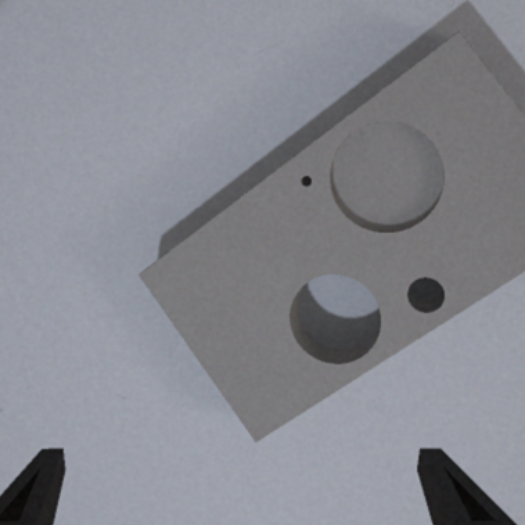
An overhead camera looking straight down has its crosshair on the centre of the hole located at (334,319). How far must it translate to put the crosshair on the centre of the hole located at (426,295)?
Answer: Roughly 45 mm
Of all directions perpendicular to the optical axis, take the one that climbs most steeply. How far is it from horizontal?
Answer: Roughly 15°
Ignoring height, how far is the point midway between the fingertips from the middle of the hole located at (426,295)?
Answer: Roughly 37 mm
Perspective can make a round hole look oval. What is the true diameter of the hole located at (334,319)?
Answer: Roughly 45 mm
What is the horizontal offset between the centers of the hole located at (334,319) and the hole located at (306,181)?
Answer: Roughly 70 mm
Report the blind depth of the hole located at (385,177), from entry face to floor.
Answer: Roughly 5 mm
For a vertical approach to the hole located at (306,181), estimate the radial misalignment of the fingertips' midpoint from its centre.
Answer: Roughly 46 mm
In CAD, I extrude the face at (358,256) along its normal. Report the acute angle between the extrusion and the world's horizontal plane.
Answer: Roughly 90°
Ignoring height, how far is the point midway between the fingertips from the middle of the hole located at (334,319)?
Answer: Roughly 30 mm
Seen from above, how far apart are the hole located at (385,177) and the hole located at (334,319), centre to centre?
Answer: Roughly 74 mm
